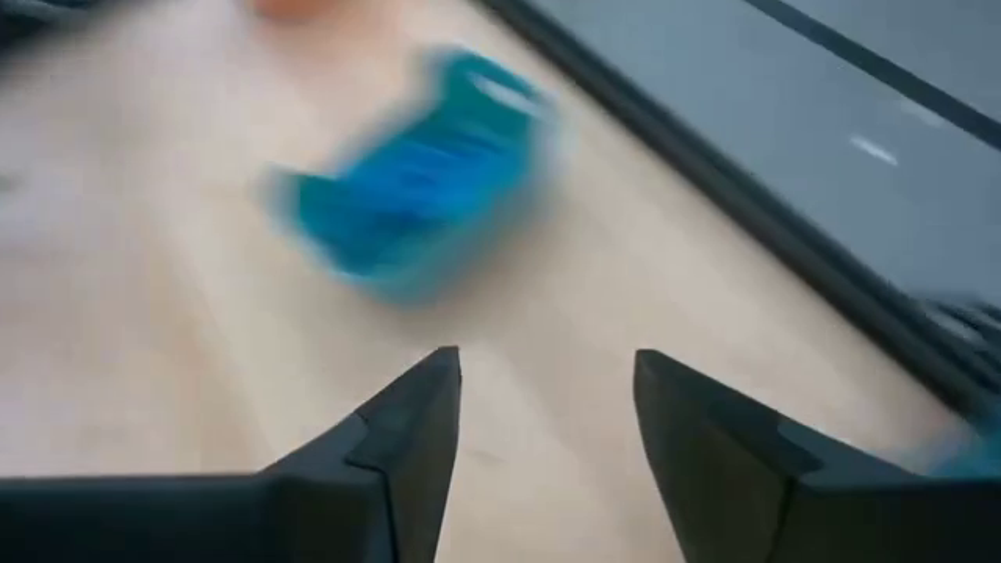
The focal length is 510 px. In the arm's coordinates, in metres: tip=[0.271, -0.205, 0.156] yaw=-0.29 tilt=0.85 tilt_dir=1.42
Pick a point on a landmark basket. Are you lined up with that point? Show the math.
Landmark basket: pixel (416, 179)
Where the gripper would land if lowered vertically: (575, 470)
Gap right in the picture ≈ -0.083 m
Gap up in the picture ≈ 0.158 m
Picture right, in the arm's axes = (cos(yaw), sin(yaw)) = (cos(-0.29), sin(-0.29)) = (0.958, -0.286)
Picture up, in the arm's axes = (-sin(yaw), cos(yaw)) = (0.286, 0.958)
Move = gap right × picture right + gap up × picture up = -0.083 × (0.958, -0.286) + 0.158 × (0.286, 0.958) = (-0.034, 0.175) m
New position = tip + move = (0.271, -0.205) + (-0.034, 0.175) = (0.237, -0.030) m
Distance to move = √((-0.034)² + 0.175²) = 0.178 m
Lined up (within 0.02 m)? 0.178 ≥ 0.02, so no
